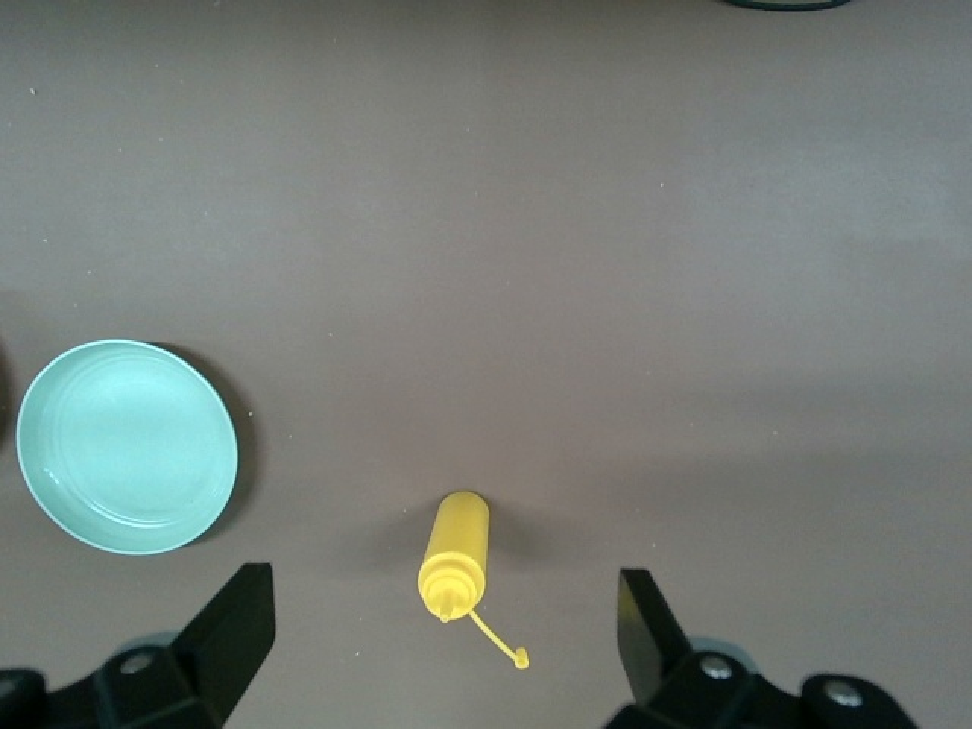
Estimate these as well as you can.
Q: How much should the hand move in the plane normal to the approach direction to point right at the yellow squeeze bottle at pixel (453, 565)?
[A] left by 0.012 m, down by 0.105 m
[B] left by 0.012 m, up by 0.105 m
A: A
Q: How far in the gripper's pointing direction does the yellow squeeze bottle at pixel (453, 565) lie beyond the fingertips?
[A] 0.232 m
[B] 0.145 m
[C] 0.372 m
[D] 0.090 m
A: A
